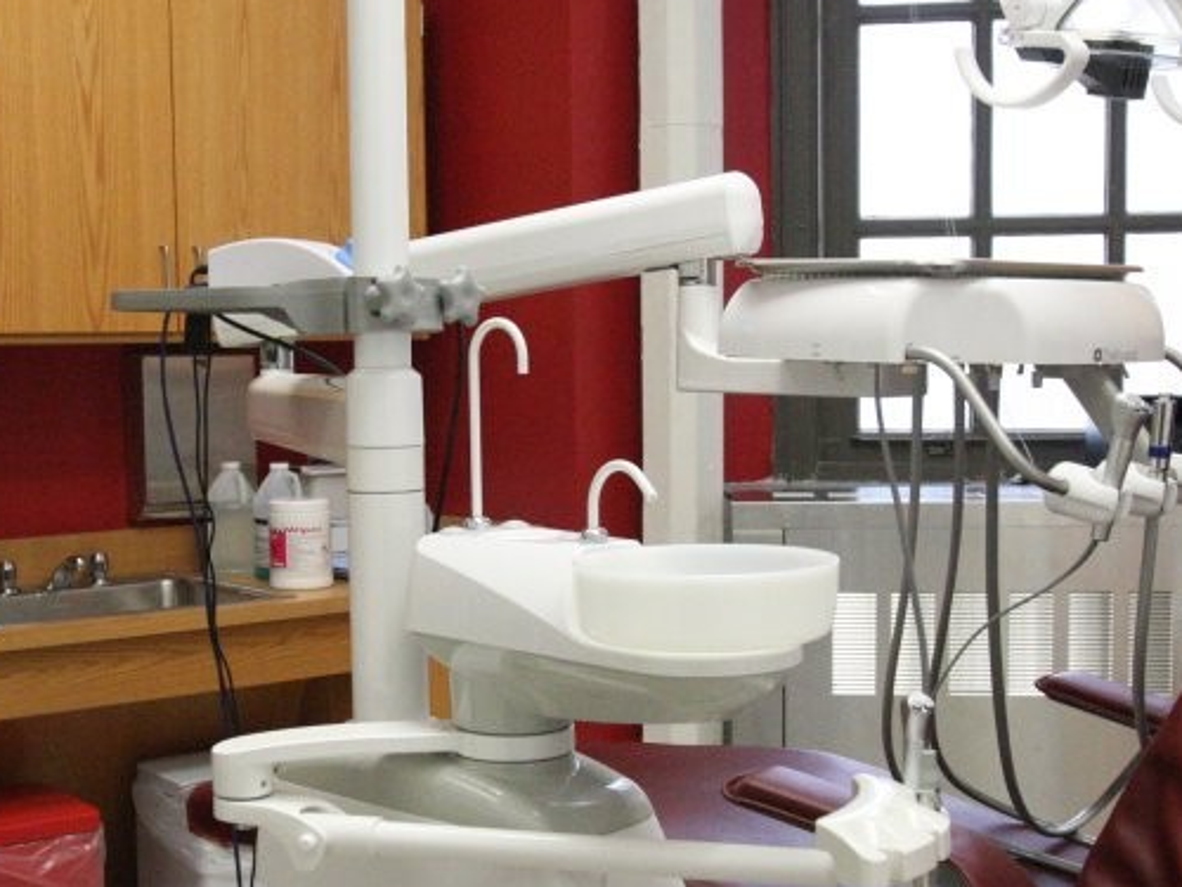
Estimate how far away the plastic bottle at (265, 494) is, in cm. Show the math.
Edge pixels: (298, 471), (255, 575)
Physical span ≈ 22.6 cm
Span in pixels = √((298 − 255)² + (575 − 471)²) = 113 px
Focal length ≈ 1730 px
Distance from the camera = focal length × physical span / span in pixels = 1730 × 22.6 / 113 = 346.0 cm
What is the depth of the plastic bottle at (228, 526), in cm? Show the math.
Edge pixels: (228, 461), (234, 576)
Physical span ≈ 23.8 cm
Span in pixels = √((234 − 228)² + (576 − 461)²) = 115 px
Distance from the camera = focal length × physical span / span in pixels = 1730 × 23.8 / 115 = 358.0 cm
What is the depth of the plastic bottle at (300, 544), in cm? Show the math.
Edge pixels: (300, 497), (300, 591)
Physical span ≈ 18.1 cm
Span in pixels = 591 − 497 = 94 px
Distance from the camera = focal length × physical span / span in pixels = 1730 × 18.1 / 94 = 333.1 cm
